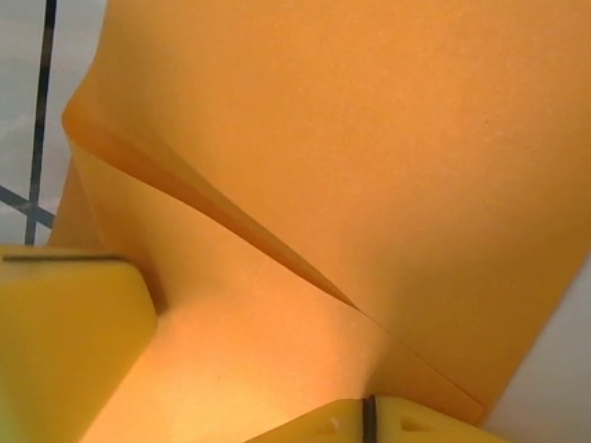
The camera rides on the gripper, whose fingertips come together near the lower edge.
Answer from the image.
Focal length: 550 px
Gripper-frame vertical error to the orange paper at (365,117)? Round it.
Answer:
up: 5 centimeters
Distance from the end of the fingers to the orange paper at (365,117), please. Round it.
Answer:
5 centimeters
